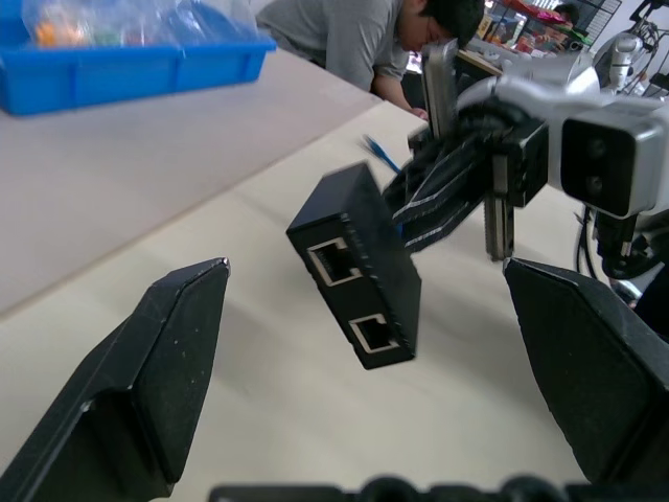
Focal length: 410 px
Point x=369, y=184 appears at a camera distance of 133 millimeters.
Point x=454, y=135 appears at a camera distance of 191 millimeters.
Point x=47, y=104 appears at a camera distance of 359 millimeters.
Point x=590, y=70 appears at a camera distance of 219 millimeters.
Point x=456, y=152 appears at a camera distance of 177 millimeters.
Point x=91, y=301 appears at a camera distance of 237 millimeters.
